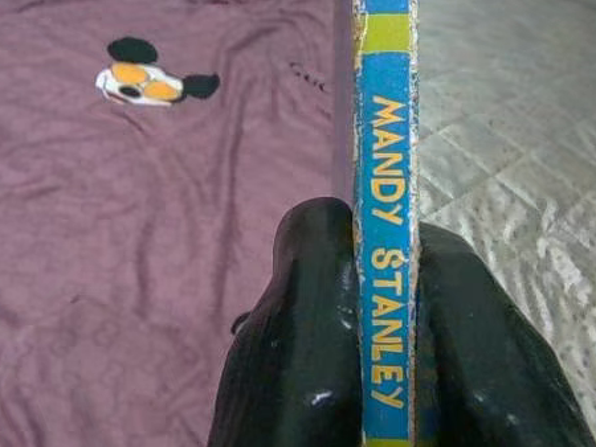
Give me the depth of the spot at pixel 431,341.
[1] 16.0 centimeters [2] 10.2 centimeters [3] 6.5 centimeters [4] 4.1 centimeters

[3] 6.5 centimeters

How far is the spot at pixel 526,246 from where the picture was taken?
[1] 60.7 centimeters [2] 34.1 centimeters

[1] 60.7 centimeters

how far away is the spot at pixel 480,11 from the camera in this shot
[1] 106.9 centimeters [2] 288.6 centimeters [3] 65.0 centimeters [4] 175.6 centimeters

[1] 106.9 centimeters

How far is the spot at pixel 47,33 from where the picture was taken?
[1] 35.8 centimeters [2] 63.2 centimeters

[2] 63.2 centimeters

